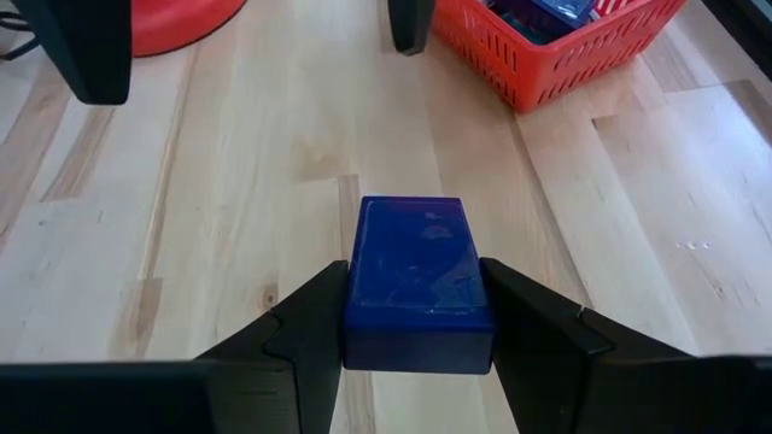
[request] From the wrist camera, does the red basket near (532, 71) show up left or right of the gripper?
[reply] right
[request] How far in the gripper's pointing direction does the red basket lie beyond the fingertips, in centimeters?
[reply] about 10.8cm
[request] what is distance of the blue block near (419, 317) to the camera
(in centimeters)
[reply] about 8.5cm
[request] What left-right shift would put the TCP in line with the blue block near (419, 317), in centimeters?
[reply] left by 0.3cm
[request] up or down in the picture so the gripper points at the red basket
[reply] up
